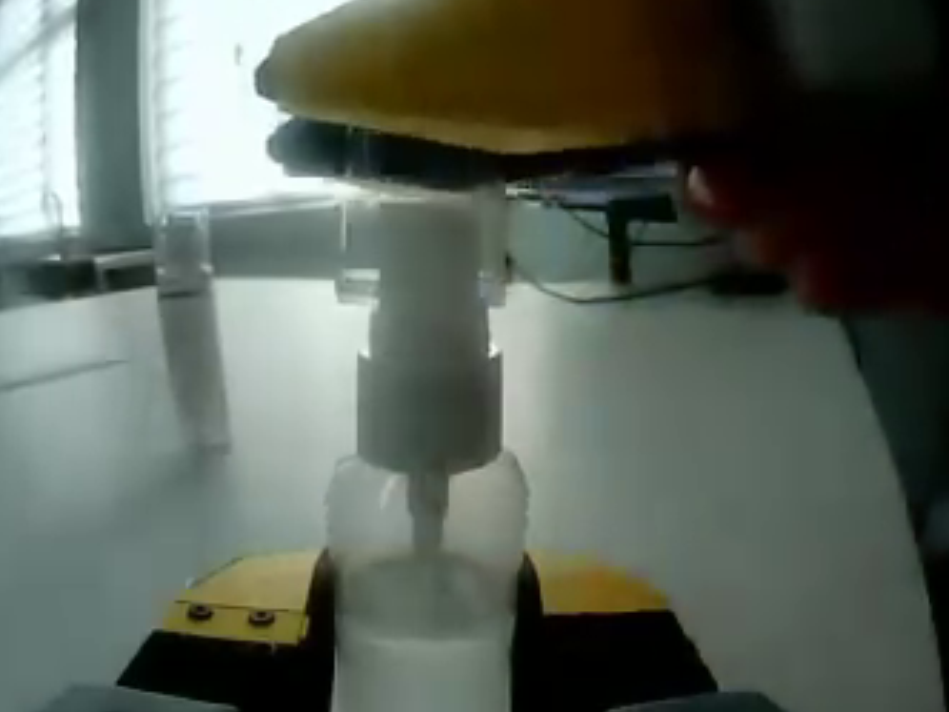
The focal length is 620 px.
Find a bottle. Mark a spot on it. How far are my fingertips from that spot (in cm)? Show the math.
Where the fingertips would meet: pixel (386, 539), depth ≈ 12.4 cm
Bottle: pixel (427, 501), depth ≈ 8.9 cm
Forward = object depth - fingertip depth = 8.9 - 12.4 = -3.5 cm
Right of the fingertips ≈ 0.7 cm
Down from the fingertips ≈ -2.0 cm
Distance = √(forward² + right² + down²) = √((-3.5)² + 0.7² + (-2.0)²) = 4.1 cm
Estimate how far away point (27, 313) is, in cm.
91.0
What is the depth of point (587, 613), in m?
0.084
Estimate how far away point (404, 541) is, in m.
0.090
